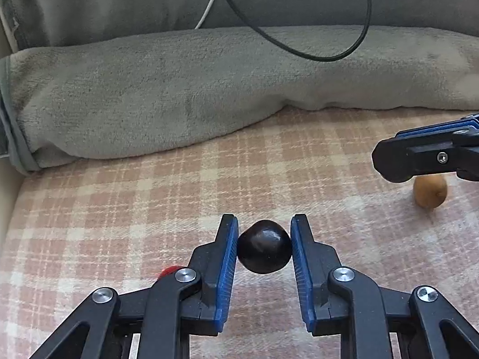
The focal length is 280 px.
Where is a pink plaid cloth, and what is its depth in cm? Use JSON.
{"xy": [135, 212], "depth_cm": 17.0}
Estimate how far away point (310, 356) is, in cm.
11.4
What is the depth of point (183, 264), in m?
0.148
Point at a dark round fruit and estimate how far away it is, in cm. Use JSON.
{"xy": [264, 245], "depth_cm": 11.1}
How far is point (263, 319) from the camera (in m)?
0.129
